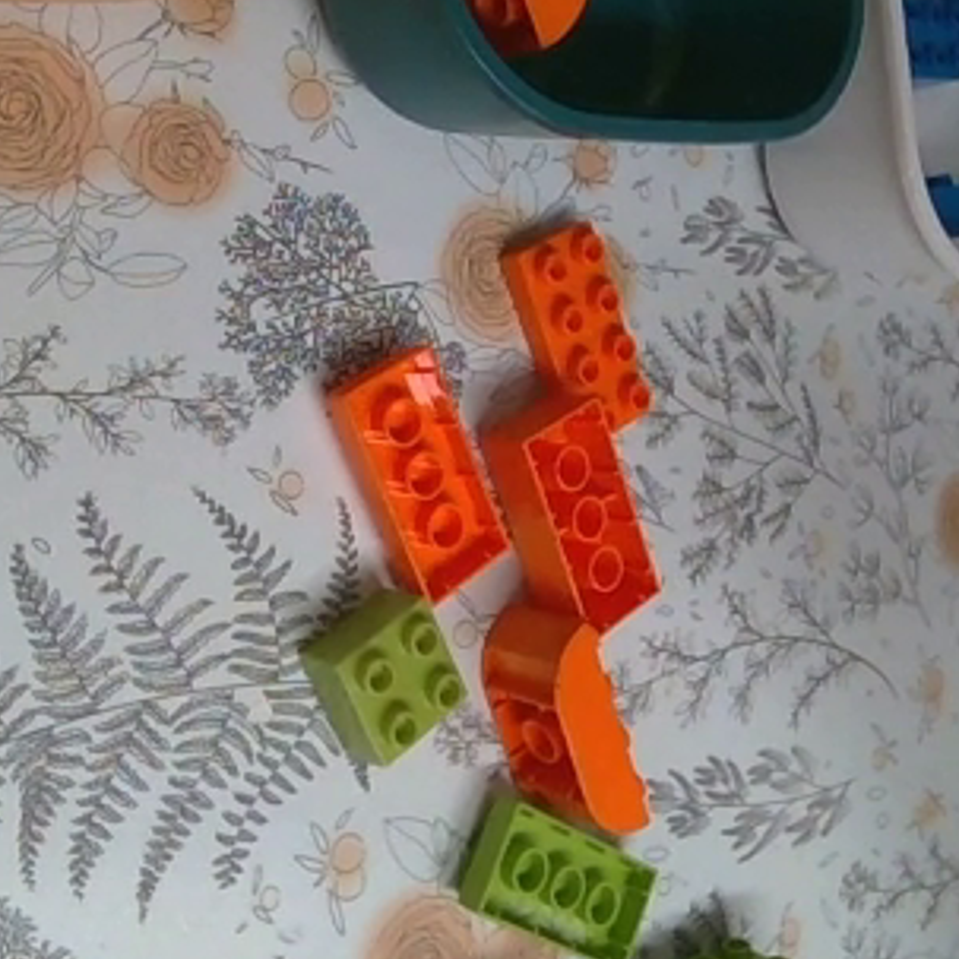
Operator: How long is the orange brick at (400,425) from one end to the other (cm)?
Robot: 7
Operator: Tell me: the orange brick at (400,425) or the teal bowl at (716,36), which is nearer the camera?
Robot: orange brick
